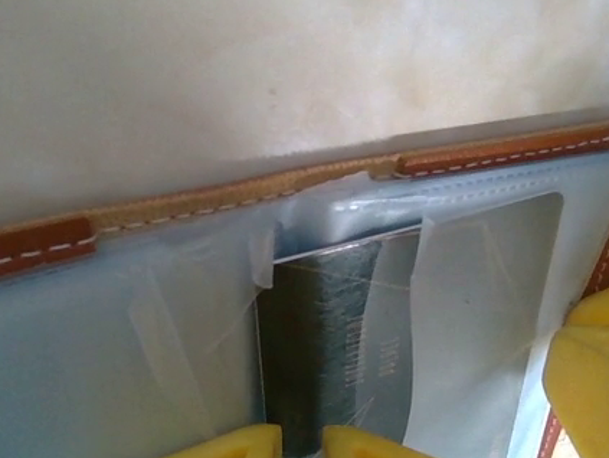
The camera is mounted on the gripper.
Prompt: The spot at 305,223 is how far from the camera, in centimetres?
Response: Around 7.8 centimetres.

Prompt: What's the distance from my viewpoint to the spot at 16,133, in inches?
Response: Around 2.4 inches.

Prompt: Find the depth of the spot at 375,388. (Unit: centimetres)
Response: Around 9.7 centimetres.

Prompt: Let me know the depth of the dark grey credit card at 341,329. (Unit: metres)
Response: Around 0.088 metres.

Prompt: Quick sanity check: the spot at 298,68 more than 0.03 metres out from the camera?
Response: Yes.

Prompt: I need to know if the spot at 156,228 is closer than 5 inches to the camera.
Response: Yes.

